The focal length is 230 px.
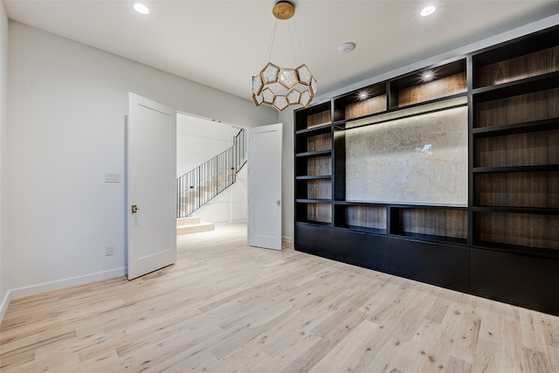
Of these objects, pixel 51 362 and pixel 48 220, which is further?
pixel 48 220

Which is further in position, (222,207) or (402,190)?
(222,207)

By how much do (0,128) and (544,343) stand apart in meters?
5.05

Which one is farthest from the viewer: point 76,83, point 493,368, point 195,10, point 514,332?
point 76,83

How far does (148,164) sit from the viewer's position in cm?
338

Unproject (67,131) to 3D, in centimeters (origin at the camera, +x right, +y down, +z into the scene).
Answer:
(-265, -69, 292)

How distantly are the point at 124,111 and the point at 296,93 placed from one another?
2538mm

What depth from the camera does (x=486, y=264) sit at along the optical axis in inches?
101

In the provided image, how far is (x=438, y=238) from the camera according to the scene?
2.99 metres

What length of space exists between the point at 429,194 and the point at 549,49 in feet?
6.35

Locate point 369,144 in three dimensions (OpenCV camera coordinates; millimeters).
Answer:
(1504, -697, 3875)

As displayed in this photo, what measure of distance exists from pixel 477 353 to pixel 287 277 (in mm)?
2002

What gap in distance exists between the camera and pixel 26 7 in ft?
7.92

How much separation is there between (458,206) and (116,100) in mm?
4701

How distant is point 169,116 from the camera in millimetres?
3695

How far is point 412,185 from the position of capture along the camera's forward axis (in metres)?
3.39

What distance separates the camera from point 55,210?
9.28ft

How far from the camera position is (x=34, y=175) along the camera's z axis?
272cm

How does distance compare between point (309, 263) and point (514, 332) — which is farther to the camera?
point (309, 263)

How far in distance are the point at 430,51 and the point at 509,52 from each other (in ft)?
2.82

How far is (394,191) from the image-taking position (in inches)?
140

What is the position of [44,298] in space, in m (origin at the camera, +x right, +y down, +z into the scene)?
(-2.63, 1.25, 2.61)

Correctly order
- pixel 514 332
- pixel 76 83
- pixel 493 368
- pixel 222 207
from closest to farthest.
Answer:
pixel 493 368 < pixel 514 332 < pixel 76 83 < pixel 222 207
